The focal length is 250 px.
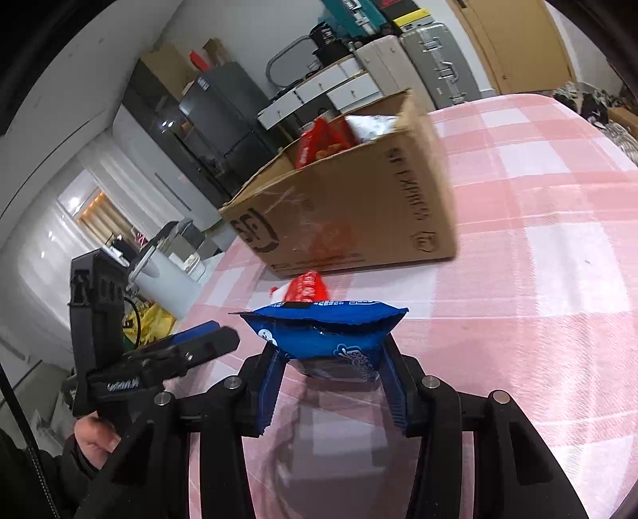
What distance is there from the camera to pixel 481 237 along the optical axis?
17.0 cm

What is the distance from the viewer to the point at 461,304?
149 millimetres

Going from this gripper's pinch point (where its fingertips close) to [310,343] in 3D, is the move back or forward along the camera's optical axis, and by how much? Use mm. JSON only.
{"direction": "back", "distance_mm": 31}

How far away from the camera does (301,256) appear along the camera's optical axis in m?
0.233

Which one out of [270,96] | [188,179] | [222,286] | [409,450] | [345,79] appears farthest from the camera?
[188,179]

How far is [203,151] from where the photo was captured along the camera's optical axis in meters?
2.330

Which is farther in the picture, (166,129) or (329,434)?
(166,129)

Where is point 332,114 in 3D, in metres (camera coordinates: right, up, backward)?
(0.017, 1.383, -1.769)

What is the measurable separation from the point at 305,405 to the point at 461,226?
0.194 m

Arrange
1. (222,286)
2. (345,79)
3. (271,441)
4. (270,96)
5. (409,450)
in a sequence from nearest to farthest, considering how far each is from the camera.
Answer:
(409,450) → (271,441) → (222,286) → (345,79) → (270,96)

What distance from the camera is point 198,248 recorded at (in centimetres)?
180.0

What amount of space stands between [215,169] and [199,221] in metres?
1.045

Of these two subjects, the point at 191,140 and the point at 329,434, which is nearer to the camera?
the point at 329,434

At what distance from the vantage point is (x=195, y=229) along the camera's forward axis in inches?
74.13

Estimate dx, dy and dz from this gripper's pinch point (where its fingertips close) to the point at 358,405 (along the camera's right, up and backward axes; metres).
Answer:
(0.017, -0.048, -0.016)

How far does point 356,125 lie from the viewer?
218 mm

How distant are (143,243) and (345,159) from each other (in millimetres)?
4594

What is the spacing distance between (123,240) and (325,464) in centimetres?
515.5

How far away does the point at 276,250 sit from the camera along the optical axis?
0.786 feet

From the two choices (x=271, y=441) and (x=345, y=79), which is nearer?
(x=271, y=441)

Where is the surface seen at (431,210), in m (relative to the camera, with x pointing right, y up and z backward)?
(0.063, 0.041, -0.141)

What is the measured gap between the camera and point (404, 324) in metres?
0.166

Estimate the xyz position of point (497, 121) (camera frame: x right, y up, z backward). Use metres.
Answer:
(0.262, 0.242, -0.260)

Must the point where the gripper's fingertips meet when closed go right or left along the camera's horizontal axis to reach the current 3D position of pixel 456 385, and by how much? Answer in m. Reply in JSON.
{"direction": "right", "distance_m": 0.072}

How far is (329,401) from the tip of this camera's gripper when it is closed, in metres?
0.060

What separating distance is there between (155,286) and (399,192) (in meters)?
0.819

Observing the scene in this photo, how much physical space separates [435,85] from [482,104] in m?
1.417
